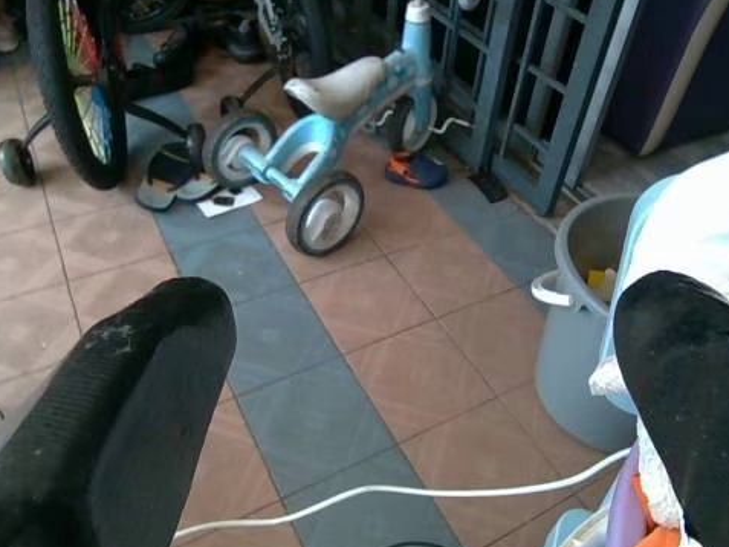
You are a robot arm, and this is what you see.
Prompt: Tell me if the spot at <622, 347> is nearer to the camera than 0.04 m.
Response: No

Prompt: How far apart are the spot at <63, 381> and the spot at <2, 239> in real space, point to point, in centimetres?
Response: I get 132.9 cm.

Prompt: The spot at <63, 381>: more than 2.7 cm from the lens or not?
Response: Yes

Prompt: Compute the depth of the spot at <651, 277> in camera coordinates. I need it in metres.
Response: About 0.098 m from the camera.

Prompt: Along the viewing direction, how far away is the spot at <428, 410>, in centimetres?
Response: I'd say 97.1 cm.

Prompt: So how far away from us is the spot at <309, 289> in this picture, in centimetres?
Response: Around 113.8 cm.

